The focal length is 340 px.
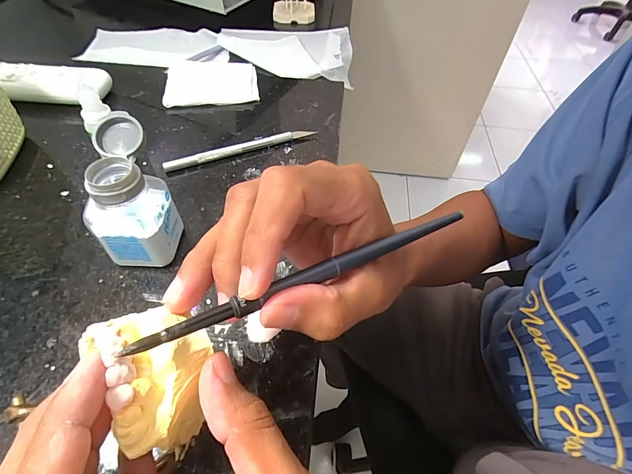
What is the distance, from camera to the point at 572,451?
236 millimetres

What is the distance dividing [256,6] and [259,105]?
29.6cm

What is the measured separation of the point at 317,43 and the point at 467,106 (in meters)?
0.895

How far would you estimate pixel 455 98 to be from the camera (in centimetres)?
116.5

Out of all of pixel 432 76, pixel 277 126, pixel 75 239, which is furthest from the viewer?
pixel 432 76

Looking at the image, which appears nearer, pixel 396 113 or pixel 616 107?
pixel 616 107

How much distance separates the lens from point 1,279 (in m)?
0.226

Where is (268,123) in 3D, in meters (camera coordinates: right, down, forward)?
(-0.047, -0.113, 0.341)

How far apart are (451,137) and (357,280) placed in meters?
1.284

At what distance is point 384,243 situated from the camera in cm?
16.3

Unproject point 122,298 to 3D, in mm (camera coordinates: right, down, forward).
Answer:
(-124, 39, 221)

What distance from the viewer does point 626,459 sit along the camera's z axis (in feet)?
0.714

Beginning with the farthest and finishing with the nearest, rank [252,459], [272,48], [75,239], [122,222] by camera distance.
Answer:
[272,48]
[75,239]
[122,222]
[252,459]

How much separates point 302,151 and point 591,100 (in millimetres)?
225

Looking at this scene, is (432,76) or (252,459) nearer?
(252,459)

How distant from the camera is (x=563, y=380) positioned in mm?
269

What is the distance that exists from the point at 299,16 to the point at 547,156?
17.43 inches

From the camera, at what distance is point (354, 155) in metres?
1.346

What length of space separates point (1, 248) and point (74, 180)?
0.239ft

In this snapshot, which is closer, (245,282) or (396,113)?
(245,282)

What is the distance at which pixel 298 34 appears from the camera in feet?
1.703

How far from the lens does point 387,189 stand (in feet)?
4.727

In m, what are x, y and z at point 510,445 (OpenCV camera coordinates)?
(0.196, 0.210, 0.347)
